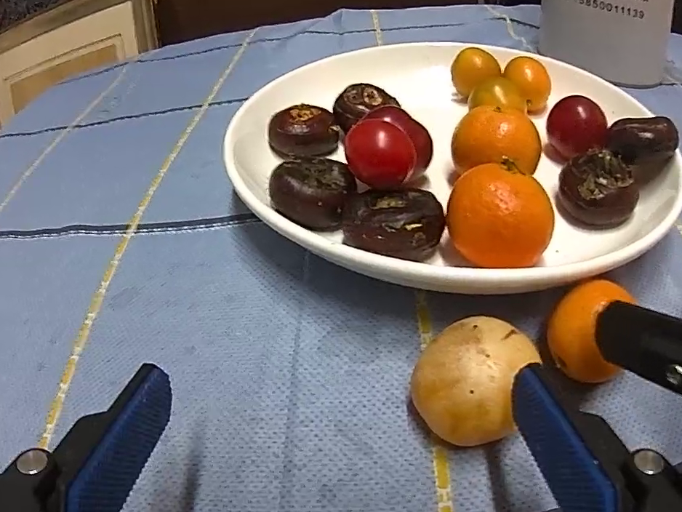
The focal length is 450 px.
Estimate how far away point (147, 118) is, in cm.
36.7
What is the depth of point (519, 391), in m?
0.107
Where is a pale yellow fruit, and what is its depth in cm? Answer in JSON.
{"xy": [462, 378], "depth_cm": 12.4}
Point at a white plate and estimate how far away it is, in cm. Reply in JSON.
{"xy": [413, 70], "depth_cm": 32.6}
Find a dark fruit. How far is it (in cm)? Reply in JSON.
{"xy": [401, 224], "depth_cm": 17.3}
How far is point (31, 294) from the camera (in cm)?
21.2
